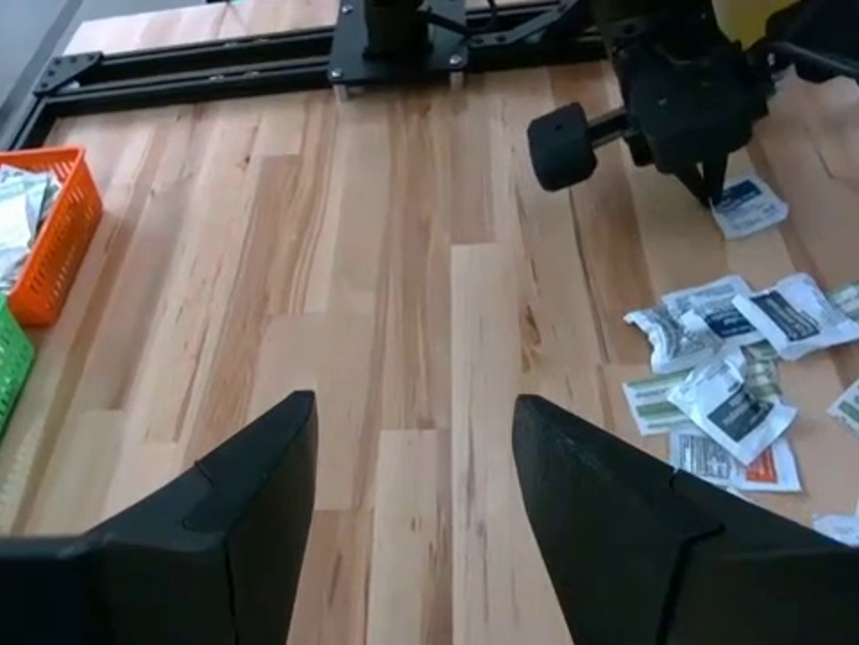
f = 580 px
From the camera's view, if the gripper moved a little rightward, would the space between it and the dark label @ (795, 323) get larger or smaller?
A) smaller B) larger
A)
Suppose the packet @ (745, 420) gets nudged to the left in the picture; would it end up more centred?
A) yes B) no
A)
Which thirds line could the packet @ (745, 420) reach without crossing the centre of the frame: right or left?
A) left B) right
B)
